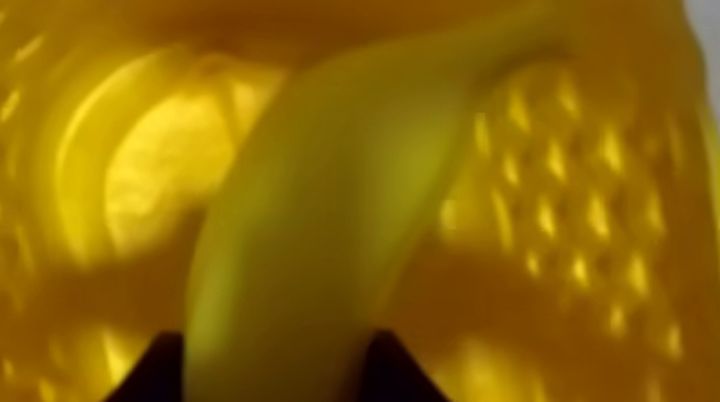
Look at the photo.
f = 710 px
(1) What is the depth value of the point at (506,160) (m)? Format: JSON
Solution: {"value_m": 0.196}
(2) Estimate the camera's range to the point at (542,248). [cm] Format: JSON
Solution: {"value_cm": 19.1}
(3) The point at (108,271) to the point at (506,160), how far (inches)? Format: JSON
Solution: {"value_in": 4.9}
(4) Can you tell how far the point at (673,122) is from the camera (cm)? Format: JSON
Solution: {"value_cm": 12.6}
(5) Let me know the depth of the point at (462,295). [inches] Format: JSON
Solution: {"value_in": 8.5}
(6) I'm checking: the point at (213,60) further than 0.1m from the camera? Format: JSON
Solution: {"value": true}
